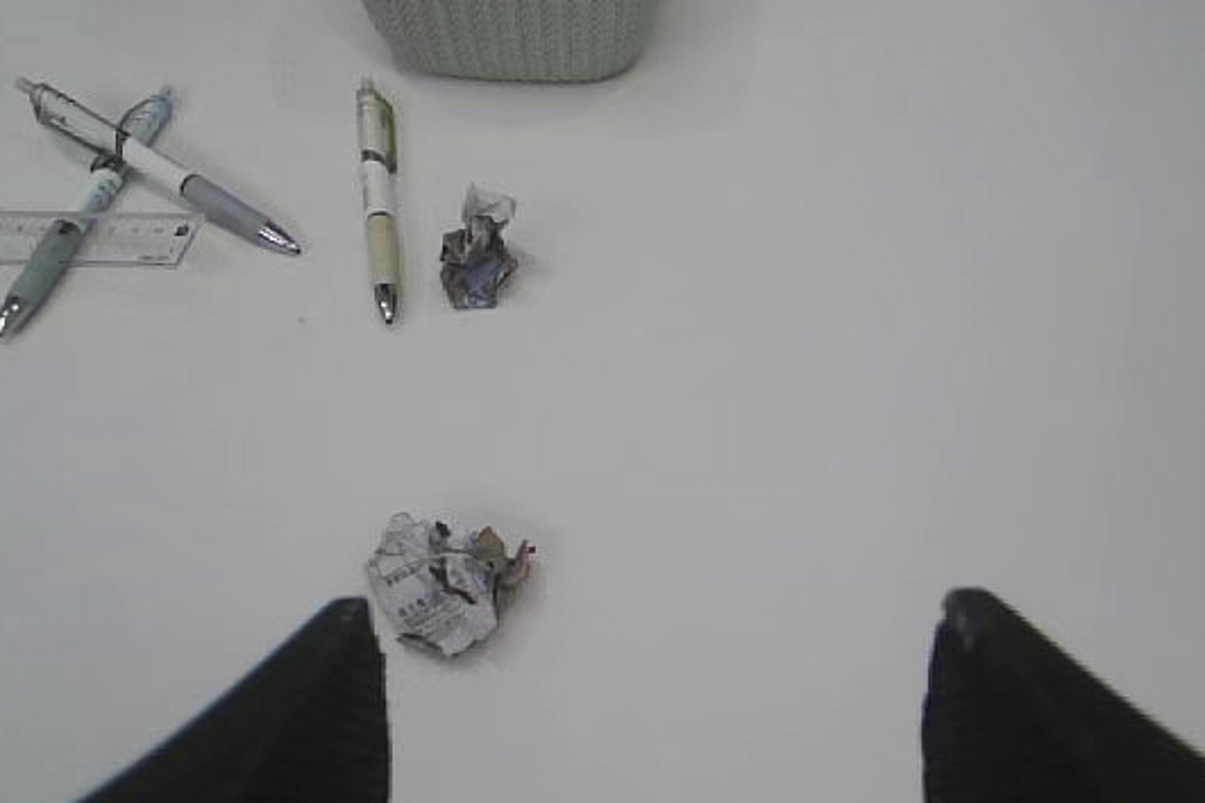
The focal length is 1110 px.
1. What's the minimum gripper opening that fits around the paper located at (443, 584)?
1: 67 mm
2: 45 mm
2
